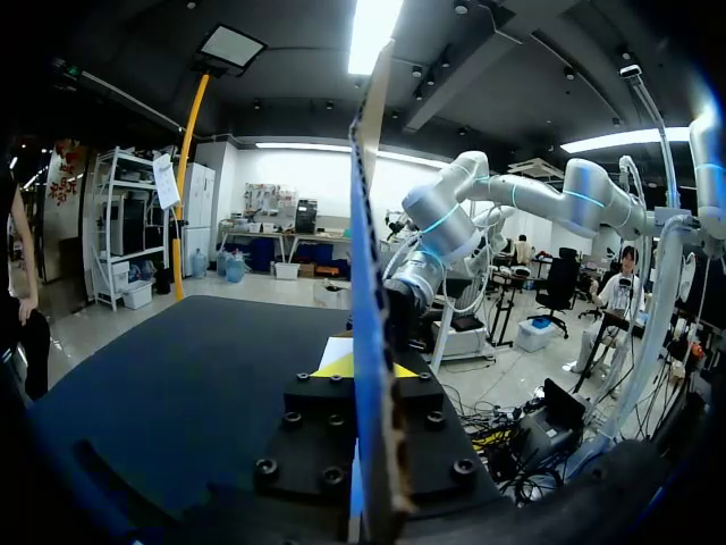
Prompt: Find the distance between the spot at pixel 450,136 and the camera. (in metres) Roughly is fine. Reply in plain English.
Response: The spot at pixel 450,136 lies at roughly 4.32 metres from the camera.

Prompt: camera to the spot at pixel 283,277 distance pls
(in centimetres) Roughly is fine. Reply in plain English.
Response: The depth of the spot at pixel 283,277 is 393 centimetres.

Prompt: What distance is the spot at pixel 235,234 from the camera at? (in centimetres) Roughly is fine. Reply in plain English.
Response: From the viewpoint of this photo, the spot at pixel 235,234 is 409 centimetres away.

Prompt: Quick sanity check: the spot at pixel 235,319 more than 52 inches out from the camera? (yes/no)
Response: no

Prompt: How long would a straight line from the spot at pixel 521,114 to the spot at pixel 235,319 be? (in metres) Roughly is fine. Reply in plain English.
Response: Measured in 3D, the distance from the spot at pixel 521,114 to the spot at pixel 235,319 is 4.67 metres.

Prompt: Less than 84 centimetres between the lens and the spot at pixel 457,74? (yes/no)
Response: no

